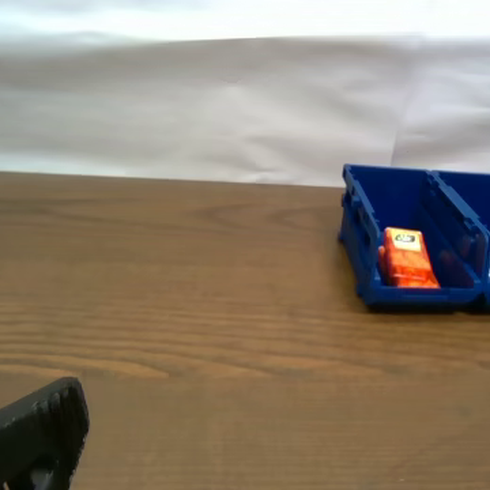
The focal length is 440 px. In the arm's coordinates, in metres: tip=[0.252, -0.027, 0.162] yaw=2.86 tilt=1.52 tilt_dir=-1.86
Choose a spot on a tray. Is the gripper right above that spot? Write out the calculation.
Tray: pixel (370, 223)
Spot straight below the gripper: below the picture
Gap right in the picture ≈ 0.063 m
Gap up in the picture ≈ 0.288 m
Picture right, in the arm's axes = (cos(yaw), sin(yaw)) = (cos(2.86), sin(2.86)) = (-0.961, 0.278)
Picture up, in the arm's axes = (-sin(yaw), cos(yaw)) = (-0.278, -0.961)
Move = gap right * picture right + gap up * picture up = 0.063 * (-0.961, 0.278) + 0.288 * (-0.278, -0.961) = (-0.141, -0.259) m
Goal = tip + move = (0.252, -0.027) + (-0.141, -0.259) = (0.111, -0.286) m
Distance to move = sqrt((-0.141)^2 + (-0.259)^2) = 0.295 m
Lined up (within 0.02 m)? 0.295 >= 0.02, so no
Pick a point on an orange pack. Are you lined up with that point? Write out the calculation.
Orange pack: pixel (410, 256)
Spot straight below the gripper: below the picture
Gap right in the picture ≈ 0.103 m
Gap up in the picture ≈ 0.283 m
Picture right, in the arm's axes = (cos(yaw), sin(yaw)) = (cos(2.86), sin(2.86)) = (-0.961, 0.278)
Picture up, in the arm's axes = (-sin(yaw), cos(yaw)) = (-0.278, -0.961)
Move = gap right * picture right + gap up * picture up = 0.103 * (-0.961, 0.278) + 0.283 * (-0.278, -0.961) = (-0.178, -0.243) m
Goal = tip + move = (0.252, -0.027) + (-0.178, -0.243) = (0.074, -0.270) m
Distance to move = sqrt((-0.178)^2 + (-0.243)^2) = 0.301 m
Lined up (within 0.02 m)? 0.301 >= 0.02, so no
